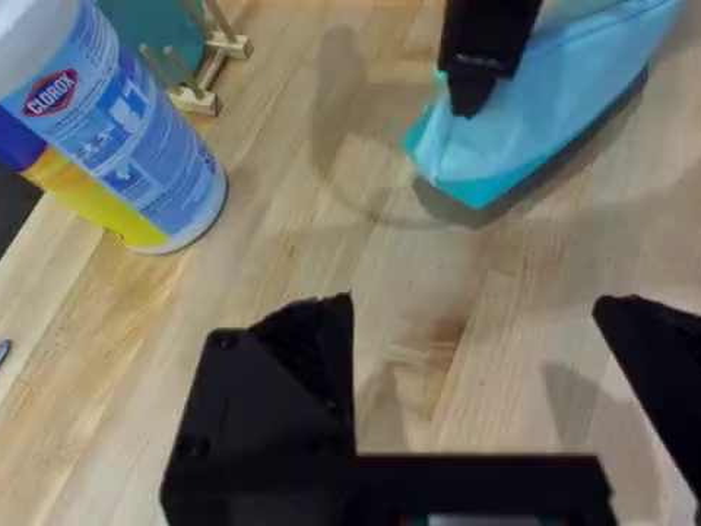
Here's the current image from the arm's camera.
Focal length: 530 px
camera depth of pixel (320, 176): 0.441 m.
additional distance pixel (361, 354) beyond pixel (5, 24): 0.119 m.
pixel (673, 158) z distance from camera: 0.381 m.
